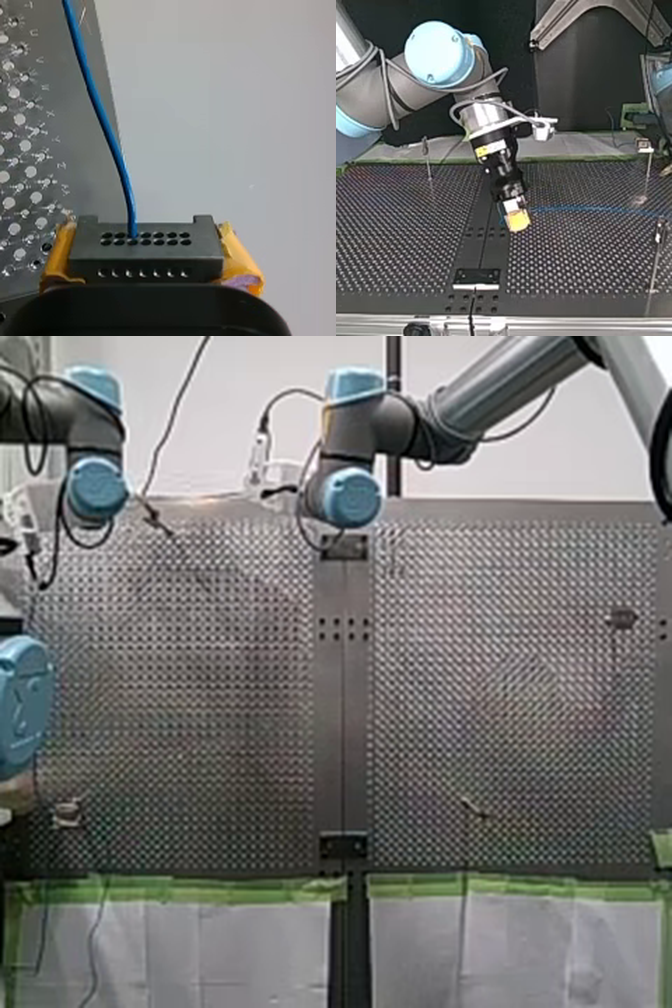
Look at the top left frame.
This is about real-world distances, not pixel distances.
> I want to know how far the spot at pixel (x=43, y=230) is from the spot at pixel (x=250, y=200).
18.6 centimetres.
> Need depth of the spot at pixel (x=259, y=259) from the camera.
39.9 centimetres.
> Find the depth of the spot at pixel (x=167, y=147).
36.1 centimetres.
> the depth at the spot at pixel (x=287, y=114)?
39.8 centimetres.
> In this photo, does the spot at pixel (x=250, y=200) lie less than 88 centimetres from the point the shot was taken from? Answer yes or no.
Yes.
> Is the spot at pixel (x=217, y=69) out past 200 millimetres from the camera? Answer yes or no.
Yes.
